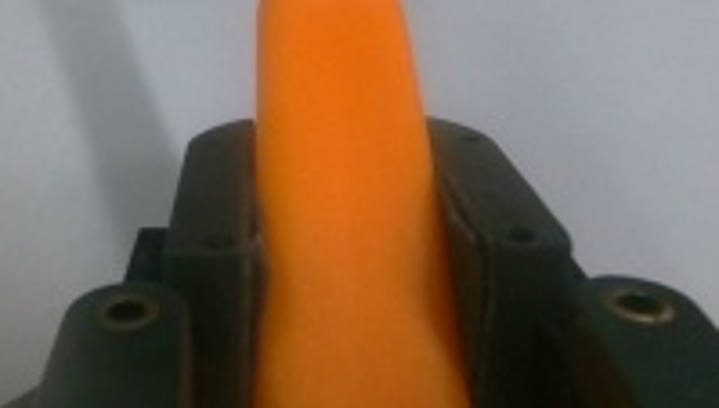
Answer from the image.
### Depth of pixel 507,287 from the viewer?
76 mm

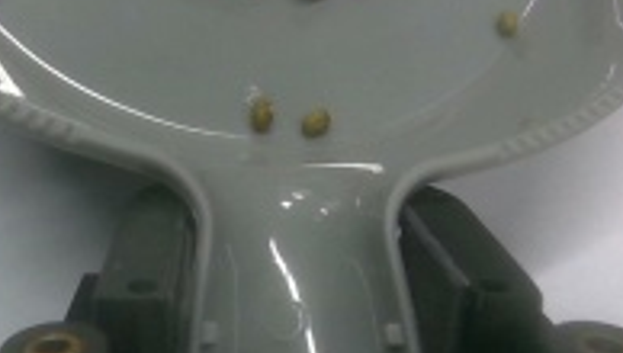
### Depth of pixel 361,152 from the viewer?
121 mm

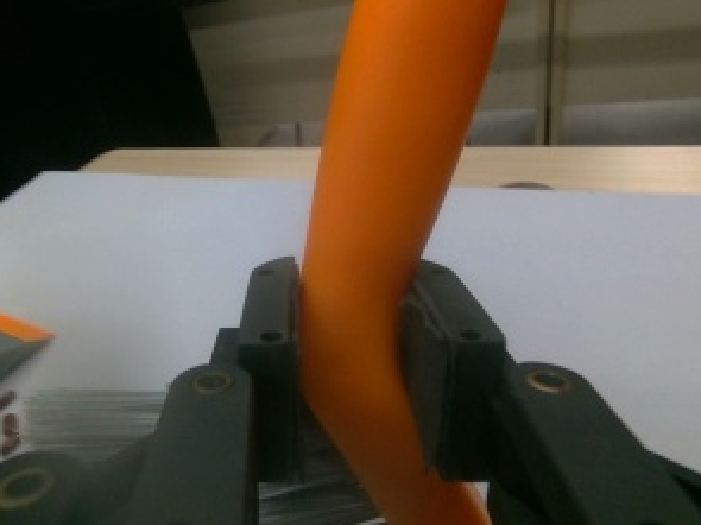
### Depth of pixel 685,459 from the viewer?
211 mm

